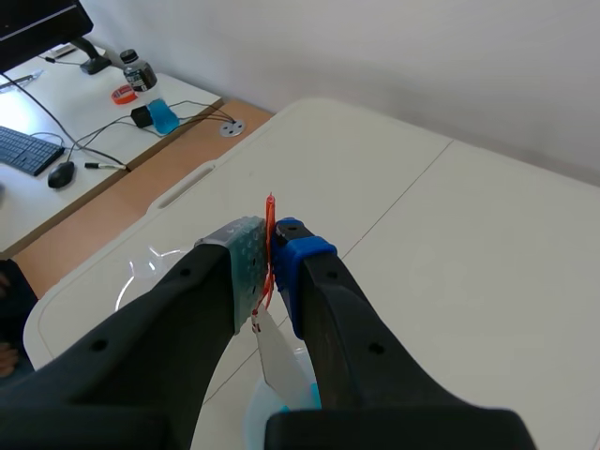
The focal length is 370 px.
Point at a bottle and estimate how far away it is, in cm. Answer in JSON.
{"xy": [138, 72], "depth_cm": 90.1}
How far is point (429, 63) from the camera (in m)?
0.603
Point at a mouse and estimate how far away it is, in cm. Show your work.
Location: (61, 175)
Endpoints: (48, 185), (74, 165)
Apparent span = sqrt((74 - 48)**2 + (185 - 165)**2) = 33 px
Real span ~ 8.3 cm
Depth = focal length * real span / apparent span = 370 * 8.3 / 33 = 93.1 cm
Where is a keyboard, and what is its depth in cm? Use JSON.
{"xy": [28, 154], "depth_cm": 108.0}
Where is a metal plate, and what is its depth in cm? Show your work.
Location: (228, 130)
Endpoints: (220, 128), (245, 128)
Apparent span = 245 - 220 = 25 px
Real span ~ 7.2 cm
Depth = focal length * real span / apparent span = 370 * 7.2 / 25 = 106.6 cm
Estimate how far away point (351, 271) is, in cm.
40.7
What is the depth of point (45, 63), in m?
1.559
